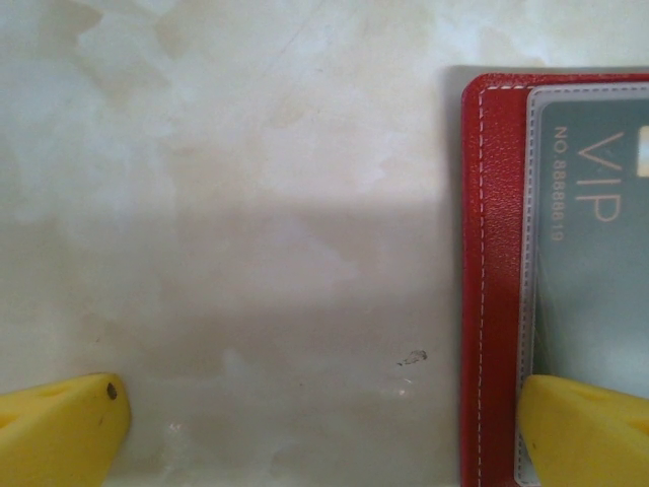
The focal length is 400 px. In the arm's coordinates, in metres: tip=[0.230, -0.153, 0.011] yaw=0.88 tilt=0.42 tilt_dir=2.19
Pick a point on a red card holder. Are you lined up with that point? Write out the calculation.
Red card holder: pixel (494, 100)
Going straight down, the gripper lands at: (320, 388)
Offset right in the picture ≈ 0.035 m
Offset up in the picture ≈ 0.067 m
Picture right, in the arm's axes = (cos(yaw), sin(yaw)) = (cos(0.88), sin(0.88)) = (0.637, 0.771)
Picture up, in the arm's axes = (-sin(yaw), cos(yaw)) = (-0.771, 0.637)
Move = offset right * picture right + offset up * picture up = 0.035 * (0.637, 0.771) + 0.067 * (-0.771, 0.637) = (-0.029, 0.070) m
Goal = tip + move = (0.230, -0.153) + (-0.029, 0.070) = (0.201, -0.083) m
Length of the move = sqrt((-0.029)^2 + 0.070^2) = 0.076 m
Lined up (within 0.02 m)? 0.076 >= 0.02, so no
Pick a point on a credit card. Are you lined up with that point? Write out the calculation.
Credit card: pixel (584, 269)
Going straight down, the gripper lands at: (320, 388)
Offset right in the picture ≈ 0.060 m
Offset up in the picture ≈ 0.030 m
Picture right, in the arm's axes = (cos(yaw), sin(yaw)) = (cos(0.88), sin(0.88)) = (0.637, 0.771)
Picture up, in the arm's axes = (-sin(yaw), cos(yaw)) = (-0.771, 0.637)
Move = offset right * picture right + offset up * picture up = 0.060 * (0.637, 0.771) + 0.030 * (-0.771, 0.637) = (0.015, 0.065) m
Goal = tip + move = (0.230, -0.153) + (0.015, 0.065) = (0.245, -0.088) m
Length of the move = sqrt(0.015^2 + 0.065^2) = 0.067 m
Lined up (within 0.02 m)? 0.067 >= 0.02, so no
